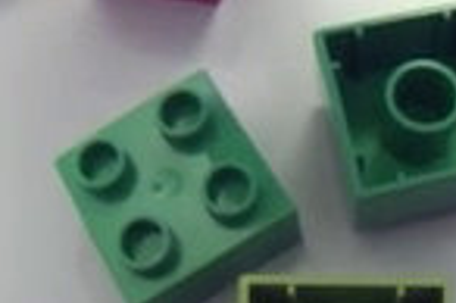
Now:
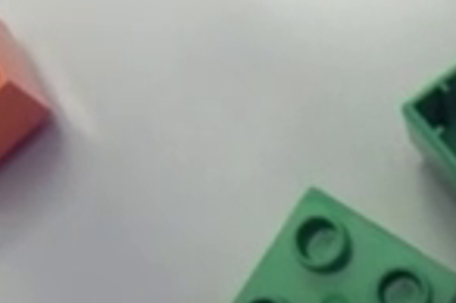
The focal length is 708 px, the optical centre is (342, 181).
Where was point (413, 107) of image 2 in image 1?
[324, 38]
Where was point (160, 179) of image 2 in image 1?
[89, 24]
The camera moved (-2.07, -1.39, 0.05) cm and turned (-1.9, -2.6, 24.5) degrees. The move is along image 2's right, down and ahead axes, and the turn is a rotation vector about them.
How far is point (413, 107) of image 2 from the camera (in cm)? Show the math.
Same point in image 1: (324, 38)
Lens distortion: small
Without the rotation = (324, 38) rotated by (1.9, 2.6, -24.5) degrees = (292, 28)
Shift in x = 292 - 413 = -121 px
Pixels from centre = 292 - 342 = -50 px
Depth = (focal length * move right - pixels from centre * move ahead) / shift = (708 * (-2.07) - (-50) * 0.05) / (-121) = (-1465.56 - (-2.5)) / (-121) = -1463.06 / (-121) = 12.1 cm
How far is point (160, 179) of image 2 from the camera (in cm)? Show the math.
Same point in image 1: (89, 24)
Lens distortion: too large to triangulate
Estimated depth: about 14.8 cm
